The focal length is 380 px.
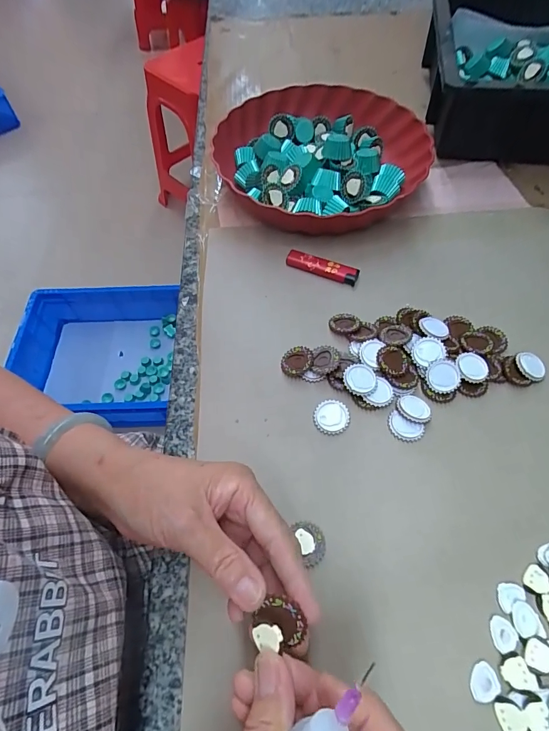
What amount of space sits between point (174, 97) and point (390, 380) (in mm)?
1376

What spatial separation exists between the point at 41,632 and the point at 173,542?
2.64 inches

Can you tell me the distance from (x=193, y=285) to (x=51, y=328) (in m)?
1.164

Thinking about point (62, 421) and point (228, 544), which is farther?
point (62, 421)

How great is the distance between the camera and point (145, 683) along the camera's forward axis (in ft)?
0.807

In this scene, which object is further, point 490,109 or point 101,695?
point 490,109

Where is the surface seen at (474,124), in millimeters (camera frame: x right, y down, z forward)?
(242, -293, 466)

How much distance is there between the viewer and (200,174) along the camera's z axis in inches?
20.39

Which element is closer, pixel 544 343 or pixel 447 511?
pixel 447 511

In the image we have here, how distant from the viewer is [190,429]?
32.9cm

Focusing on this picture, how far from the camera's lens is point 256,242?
436mm

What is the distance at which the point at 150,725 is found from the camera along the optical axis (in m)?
0.236

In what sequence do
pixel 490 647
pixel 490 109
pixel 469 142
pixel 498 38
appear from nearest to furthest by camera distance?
pixel 490 647 < pixel 490 109 < pixel 469 142 < pixel 498 38

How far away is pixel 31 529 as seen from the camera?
7.79 inches

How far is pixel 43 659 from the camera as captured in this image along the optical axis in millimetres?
176

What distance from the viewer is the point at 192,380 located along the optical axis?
0.353 m

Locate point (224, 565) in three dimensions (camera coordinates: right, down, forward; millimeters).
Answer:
(-27, 106, 203)

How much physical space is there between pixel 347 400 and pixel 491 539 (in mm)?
141

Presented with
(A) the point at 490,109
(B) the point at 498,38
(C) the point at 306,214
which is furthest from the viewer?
(B) the point at 498,38

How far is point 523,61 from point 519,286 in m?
0.352

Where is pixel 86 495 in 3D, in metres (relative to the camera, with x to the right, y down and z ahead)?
(-0.118, 0.082, 0.240)

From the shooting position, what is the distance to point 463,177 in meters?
0.494

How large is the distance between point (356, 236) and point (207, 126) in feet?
1.024
